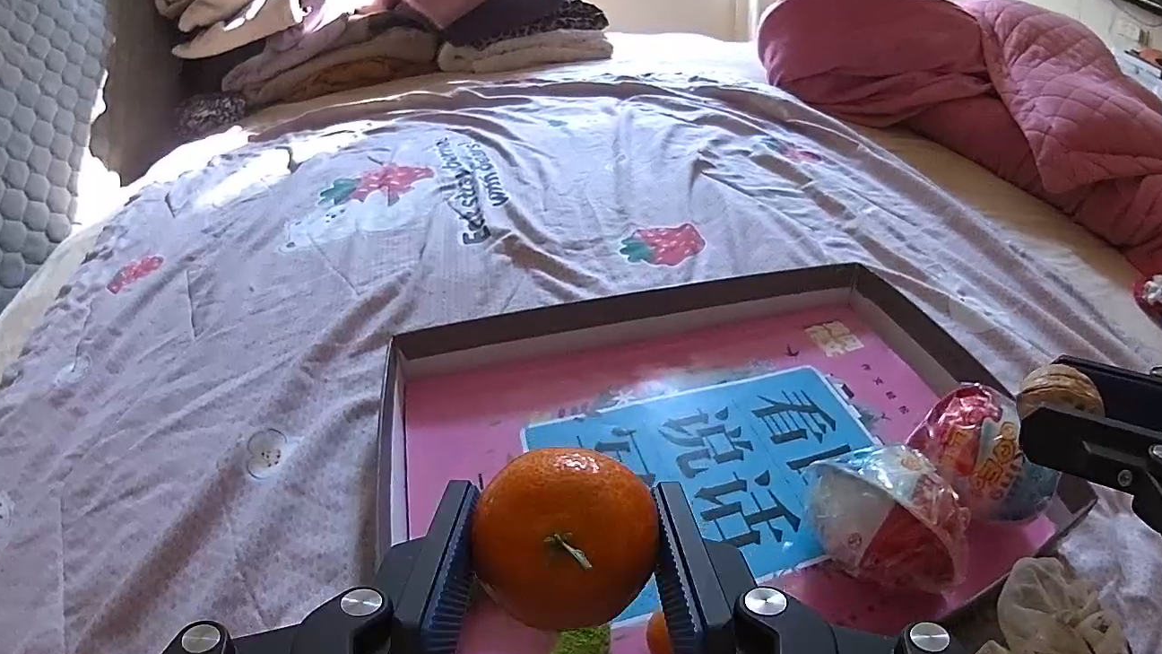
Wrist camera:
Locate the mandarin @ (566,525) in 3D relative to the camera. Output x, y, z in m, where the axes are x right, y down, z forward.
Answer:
(-0.001, 0.031, 0.097)
